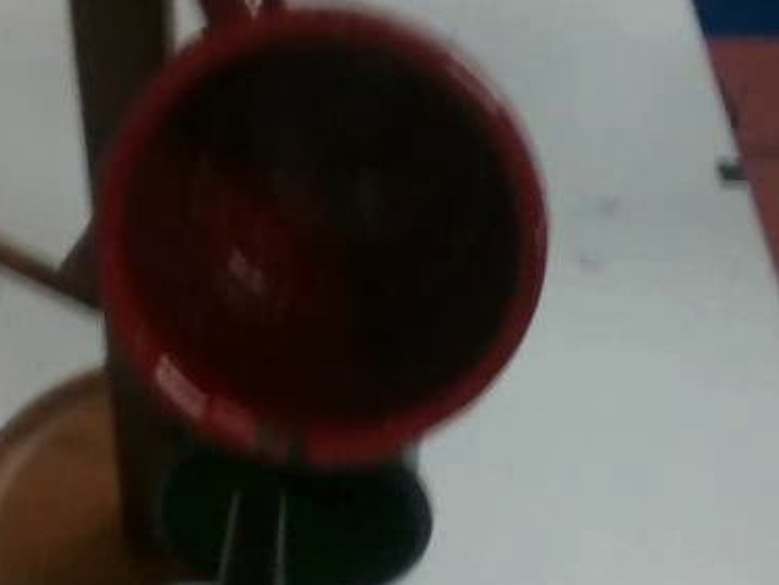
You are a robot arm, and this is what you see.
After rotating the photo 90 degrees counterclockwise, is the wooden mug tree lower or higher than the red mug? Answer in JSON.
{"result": "lower"}
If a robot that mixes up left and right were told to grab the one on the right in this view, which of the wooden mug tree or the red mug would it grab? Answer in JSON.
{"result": "the wooden mug tree"}
